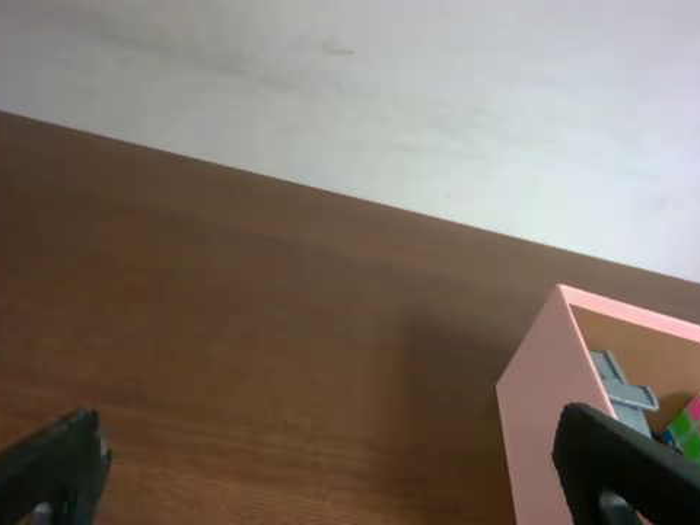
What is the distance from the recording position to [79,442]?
0.277ft

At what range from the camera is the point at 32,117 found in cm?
58.8

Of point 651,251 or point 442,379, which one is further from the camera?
point 651,251

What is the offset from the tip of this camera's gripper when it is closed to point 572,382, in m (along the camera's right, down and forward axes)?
(0.130, 0.035, 0.177)

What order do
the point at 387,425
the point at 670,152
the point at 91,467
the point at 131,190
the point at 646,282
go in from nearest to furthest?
the point at 91,467 < the point at 387,425 < the point at 131,190 < the point at 670,152 < the point at 646,282

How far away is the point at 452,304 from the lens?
0.47 metres

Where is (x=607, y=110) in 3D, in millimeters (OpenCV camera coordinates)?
(302, -179, 562)

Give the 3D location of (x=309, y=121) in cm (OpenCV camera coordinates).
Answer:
(-5.0, -17.2, 58.0)

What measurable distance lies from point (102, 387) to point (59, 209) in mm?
231

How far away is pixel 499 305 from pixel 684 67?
34.9 cm

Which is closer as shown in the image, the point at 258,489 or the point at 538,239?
the point at 258,489

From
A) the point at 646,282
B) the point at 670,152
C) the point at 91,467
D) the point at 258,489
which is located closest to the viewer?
the point at 91,467

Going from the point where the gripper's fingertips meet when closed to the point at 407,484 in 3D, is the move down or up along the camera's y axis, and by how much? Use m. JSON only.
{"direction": "down", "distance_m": 0.100}

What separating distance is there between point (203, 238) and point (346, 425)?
0.783 feet

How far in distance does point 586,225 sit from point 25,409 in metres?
0.64

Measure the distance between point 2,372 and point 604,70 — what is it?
63.2cm

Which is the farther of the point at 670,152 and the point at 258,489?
the point at 670,152

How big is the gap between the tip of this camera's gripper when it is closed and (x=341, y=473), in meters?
0.21

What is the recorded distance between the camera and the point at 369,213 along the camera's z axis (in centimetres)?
59.3

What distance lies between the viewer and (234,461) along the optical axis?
269 mm

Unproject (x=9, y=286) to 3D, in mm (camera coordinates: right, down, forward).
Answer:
(-251, 18, 339)

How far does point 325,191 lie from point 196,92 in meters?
0.20

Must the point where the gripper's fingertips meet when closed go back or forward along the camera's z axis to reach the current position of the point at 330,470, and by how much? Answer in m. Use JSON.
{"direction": "forward", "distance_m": 0.185}

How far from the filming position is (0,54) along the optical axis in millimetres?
552

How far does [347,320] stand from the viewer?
1.323 feet

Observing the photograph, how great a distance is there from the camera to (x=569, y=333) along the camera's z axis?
0.29m

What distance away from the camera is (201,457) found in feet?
0.87
